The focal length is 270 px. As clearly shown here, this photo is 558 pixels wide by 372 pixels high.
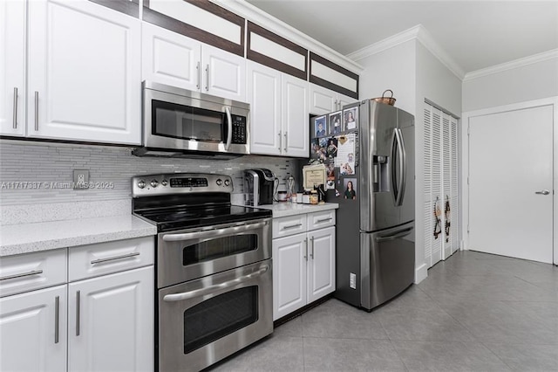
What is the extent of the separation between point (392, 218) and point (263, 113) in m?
1.52

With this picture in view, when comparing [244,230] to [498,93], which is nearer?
[244,230]

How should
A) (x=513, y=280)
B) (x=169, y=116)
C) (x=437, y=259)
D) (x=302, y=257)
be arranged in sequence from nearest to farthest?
(x=169, y=116)
(x=302, y=257)
(x=513, y=280)
(x=437, y=259)

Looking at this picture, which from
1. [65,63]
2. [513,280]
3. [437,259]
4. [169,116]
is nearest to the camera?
[65,63]

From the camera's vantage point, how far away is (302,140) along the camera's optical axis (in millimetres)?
2658

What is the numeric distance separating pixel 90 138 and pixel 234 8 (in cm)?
144

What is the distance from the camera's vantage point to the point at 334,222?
2.54 meters

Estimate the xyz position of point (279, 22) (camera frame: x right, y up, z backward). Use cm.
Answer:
(0, 141, -234)

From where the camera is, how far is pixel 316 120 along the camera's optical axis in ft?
8.90

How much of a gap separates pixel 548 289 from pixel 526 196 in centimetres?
148

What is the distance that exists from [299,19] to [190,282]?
2584 mm

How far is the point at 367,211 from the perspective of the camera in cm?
231

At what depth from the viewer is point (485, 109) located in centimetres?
409

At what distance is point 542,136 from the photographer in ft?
11.9

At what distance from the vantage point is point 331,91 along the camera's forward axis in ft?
9.63

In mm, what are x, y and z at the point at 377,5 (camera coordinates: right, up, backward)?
(908, 1651, -2479)

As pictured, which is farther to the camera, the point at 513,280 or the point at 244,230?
the point at 513,280

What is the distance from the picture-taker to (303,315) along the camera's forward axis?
7.53ft

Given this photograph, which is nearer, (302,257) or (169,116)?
(169,116)

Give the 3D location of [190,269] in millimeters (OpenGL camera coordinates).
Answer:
(-496, -466, -1514)

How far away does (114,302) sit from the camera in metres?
1.30

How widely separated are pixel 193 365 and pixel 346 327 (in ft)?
3.87

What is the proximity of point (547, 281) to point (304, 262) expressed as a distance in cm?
289
